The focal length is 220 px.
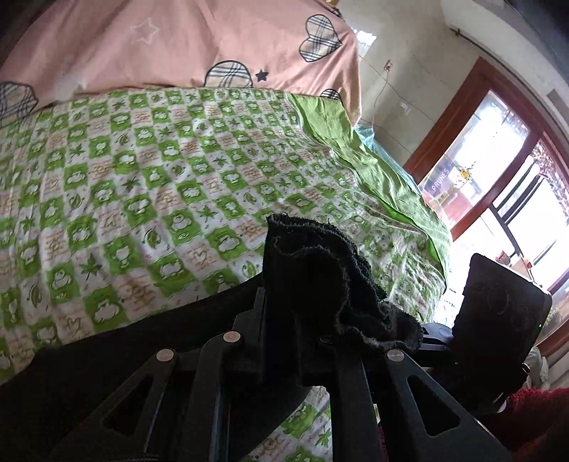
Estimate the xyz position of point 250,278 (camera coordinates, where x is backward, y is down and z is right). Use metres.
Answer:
(-0.235, 0.045, -0.032)

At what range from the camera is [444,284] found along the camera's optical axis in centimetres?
41.4

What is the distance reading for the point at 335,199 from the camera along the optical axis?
1.360 ft

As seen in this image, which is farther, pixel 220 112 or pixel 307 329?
pixel 220 112

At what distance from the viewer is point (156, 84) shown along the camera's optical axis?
13.04 inches

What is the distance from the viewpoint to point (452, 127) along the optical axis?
4.440 ft

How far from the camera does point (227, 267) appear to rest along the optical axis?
234 mm

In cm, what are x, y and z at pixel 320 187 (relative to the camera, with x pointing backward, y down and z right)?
(-42.4, -9.8, 7.9)

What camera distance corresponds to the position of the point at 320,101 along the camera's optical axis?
68.5 centimetres

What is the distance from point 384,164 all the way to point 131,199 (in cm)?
76.7

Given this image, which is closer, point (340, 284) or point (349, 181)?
point (340, 284)

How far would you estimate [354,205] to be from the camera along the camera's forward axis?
43.8 cm

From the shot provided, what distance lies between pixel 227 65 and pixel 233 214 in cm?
42.9

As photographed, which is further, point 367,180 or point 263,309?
point 367,180

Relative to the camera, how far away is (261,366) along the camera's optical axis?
64mm

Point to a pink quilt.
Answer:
(178,46)

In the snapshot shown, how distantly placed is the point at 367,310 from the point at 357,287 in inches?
0.44

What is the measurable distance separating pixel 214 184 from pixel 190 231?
0.097 m
